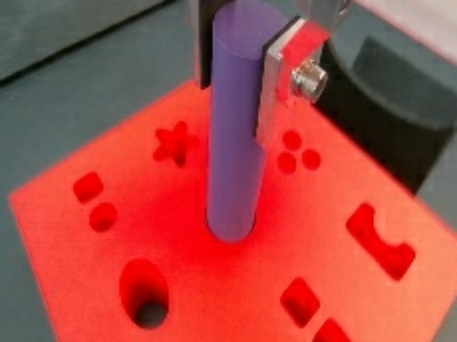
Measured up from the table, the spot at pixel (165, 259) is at five centimetres.
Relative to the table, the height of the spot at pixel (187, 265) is five centimetres.
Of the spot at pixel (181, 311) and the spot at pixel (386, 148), the spot at pixel (181, 311) is higher.
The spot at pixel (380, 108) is five centimetres above the table.
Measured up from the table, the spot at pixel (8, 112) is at zero centimetres.
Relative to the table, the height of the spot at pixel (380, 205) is five centimetres.
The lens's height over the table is twenty-three centimetres.
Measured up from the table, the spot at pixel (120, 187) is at six centimetres.
